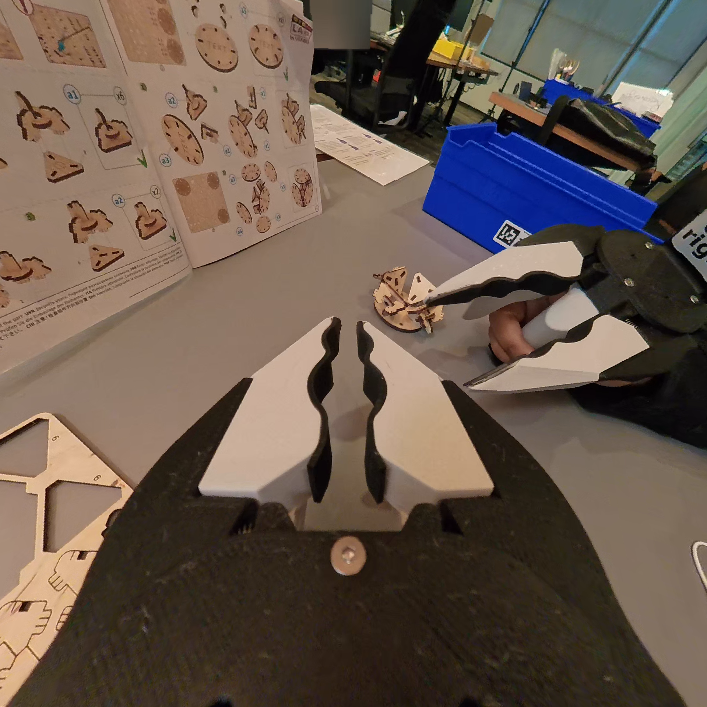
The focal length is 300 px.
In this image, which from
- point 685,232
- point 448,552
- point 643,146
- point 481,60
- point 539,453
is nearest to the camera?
point 448,552

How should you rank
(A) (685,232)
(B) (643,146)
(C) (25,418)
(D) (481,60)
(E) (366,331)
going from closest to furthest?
(E) (366,331), (C) (25,418), (A) (685,232), (B) (643,146), (D) (481,60)

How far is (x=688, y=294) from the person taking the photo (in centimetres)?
17.1

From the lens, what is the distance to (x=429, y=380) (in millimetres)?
96

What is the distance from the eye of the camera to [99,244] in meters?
0.176

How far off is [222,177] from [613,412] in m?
0.398

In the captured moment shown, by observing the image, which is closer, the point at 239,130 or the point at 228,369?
the point at 228,369

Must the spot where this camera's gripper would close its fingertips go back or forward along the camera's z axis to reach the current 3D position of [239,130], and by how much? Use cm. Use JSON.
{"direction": "forward", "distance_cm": 8.8}

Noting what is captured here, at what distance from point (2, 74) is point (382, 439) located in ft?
0.717

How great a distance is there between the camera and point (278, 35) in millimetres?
244

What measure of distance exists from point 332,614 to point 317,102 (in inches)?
137.17

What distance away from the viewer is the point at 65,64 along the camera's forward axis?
144 millimetres

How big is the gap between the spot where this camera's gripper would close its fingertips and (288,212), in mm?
220

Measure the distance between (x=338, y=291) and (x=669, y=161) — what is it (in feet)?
22.159

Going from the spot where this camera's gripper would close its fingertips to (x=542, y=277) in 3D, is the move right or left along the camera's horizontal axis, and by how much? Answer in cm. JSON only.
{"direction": "right", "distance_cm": 10.8}

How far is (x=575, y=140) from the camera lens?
1.209 metres

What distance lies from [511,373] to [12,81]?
0.258m

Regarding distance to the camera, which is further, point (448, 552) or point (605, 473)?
point (605, 473)

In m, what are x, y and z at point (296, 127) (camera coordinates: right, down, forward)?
(-0.055, -0.222, 0.291)

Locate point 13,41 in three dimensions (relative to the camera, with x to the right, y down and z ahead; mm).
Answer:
(-146, -134, 127)

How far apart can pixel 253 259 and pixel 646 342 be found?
0.285 meters

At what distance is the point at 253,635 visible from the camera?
42 millimetres

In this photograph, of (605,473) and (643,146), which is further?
(643,146)

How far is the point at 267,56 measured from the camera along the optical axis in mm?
242

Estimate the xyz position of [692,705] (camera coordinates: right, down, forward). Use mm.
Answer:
(174, 181, 152)

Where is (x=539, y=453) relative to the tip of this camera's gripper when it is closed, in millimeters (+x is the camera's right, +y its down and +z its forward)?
(142, 91, 73)

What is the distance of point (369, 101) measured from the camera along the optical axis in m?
1.855
